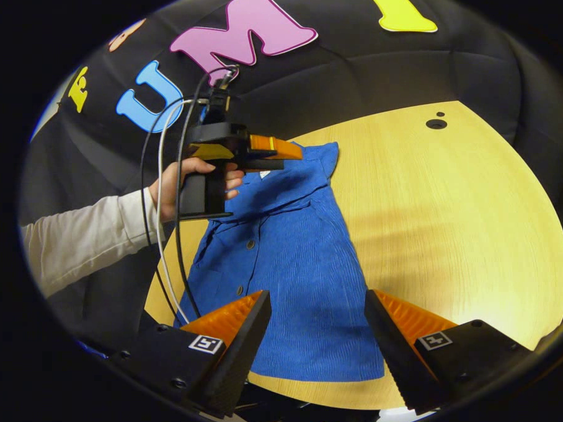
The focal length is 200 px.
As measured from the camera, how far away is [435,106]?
370 millimetres

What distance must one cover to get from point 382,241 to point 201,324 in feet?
0.846

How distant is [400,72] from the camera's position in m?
0.332

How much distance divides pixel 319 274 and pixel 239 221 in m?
0.253

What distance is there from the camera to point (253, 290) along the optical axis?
0.314 m

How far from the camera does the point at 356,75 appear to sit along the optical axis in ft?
1.249

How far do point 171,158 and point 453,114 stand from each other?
1061mm

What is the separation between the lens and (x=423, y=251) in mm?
212

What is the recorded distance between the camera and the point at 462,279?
15.4cm

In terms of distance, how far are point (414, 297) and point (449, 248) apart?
90 mm

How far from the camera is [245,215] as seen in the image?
0.447 metres

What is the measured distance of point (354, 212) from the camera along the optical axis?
1.058ft

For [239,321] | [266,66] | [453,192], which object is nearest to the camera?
[239,321]

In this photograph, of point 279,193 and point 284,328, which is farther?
point 279,193

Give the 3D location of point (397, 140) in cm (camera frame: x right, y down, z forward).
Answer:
(25.9, -18.6, 37.3)

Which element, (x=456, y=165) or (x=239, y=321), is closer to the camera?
(x=239, y=321)

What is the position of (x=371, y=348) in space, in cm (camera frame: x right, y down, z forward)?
(9.6, 18.4, 16.0)

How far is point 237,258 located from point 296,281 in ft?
0.509

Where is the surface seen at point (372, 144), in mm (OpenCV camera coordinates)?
(212, -183, 411)

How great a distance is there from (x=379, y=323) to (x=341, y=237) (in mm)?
198

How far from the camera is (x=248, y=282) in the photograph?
331 millimetres

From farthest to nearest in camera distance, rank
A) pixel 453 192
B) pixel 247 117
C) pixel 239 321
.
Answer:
1. pixel 247 117
2. pixel 453 192
3. pixel 239 321

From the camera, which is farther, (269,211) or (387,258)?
(269,211)
